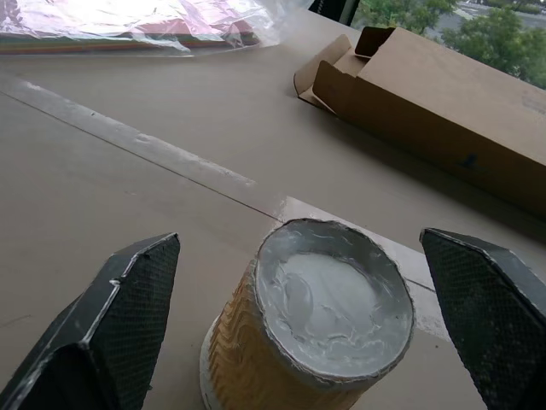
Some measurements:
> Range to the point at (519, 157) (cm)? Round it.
25 cm
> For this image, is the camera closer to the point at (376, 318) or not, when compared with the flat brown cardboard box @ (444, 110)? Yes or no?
Yes
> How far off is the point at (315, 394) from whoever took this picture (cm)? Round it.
9 cm
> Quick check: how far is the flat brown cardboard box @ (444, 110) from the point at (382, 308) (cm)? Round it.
23 cm
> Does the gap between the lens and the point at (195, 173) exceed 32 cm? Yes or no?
No
